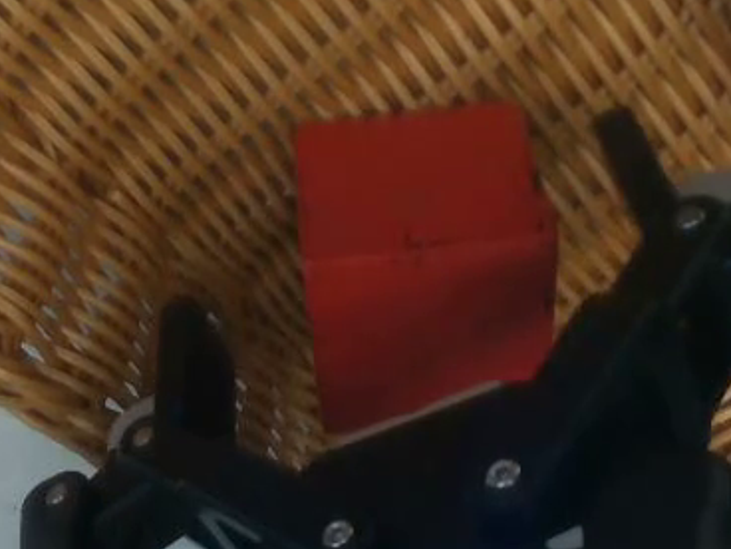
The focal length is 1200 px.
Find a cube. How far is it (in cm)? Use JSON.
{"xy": [420, 261], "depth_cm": 23.6}
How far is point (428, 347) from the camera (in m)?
0.25
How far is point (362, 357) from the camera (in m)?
0.25
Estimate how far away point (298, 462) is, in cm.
32.2
